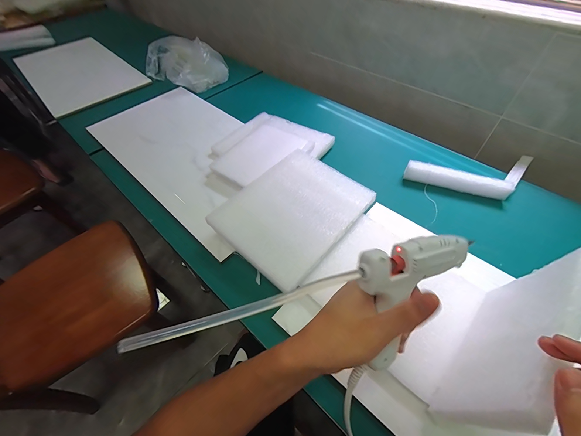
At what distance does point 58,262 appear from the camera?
0.896 m

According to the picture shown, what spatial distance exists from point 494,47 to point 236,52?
0.947 meters

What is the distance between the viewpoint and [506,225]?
1.660 ft

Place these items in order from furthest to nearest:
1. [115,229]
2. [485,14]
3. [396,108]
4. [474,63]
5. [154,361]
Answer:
1. [154,361]
2. [115,229]
3. [396,108]
4. [474,63]
5. [485,14]

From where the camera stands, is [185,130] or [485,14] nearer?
[485,14]

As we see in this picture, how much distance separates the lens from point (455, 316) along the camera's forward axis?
0.364 meters

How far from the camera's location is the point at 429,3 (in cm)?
60.5

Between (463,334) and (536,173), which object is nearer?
(463,334)

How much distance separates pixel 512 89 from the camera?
0.595 metres

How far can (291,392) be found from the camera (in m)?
0.245

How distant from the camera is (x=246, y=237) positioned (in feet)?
1.390

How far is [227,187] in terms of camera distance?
549mm

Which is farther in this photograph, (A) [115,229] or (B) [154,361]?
(B) [154,361]

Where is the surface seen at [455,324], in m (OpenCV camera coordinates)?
(0.224, 0.144, 0.357)

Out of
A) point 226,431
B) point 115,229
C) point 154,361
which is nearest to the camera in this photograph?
point 226,431

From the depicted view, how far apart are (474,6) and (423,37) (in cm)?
12.1

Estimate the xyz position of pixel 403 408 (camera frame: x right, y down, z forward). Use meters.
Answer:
(0.134, 0.227, 0.311)

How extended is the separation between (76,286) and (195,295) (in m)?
0.517

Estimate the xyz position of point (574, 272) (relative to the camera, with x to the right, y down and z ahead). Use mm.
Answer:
(269, 52, 248)

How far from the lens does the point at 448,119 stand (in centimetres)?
73.3

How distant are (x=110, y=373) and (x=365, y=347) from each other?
3.724 ft

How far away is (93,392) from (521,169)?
4.815ft

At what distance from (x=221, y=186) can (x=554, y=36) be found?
71.6 centimetres
